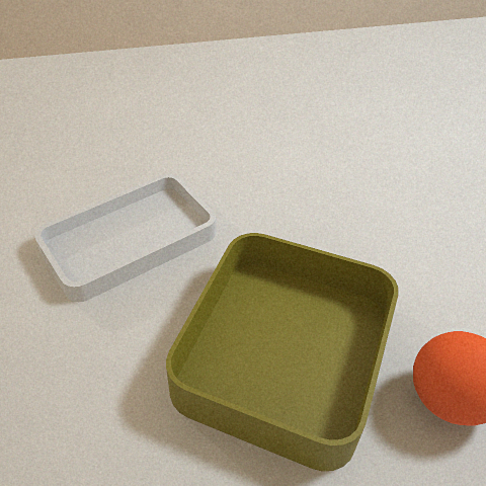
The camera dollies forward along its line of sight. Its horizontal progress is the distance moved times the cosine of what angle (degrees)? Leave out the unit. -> 46
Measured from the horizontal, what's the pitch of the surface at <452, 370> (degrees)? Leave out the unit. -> 37
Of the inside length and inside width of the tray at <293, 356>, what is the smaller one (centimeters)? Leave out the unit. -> 8
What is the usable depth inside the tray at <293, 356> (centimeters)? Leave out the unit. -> 2
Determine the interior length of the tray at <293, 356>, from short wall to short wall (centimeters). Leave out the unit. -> 10
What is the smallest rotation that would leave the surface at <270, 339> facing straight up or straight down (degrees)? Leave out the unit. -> 0
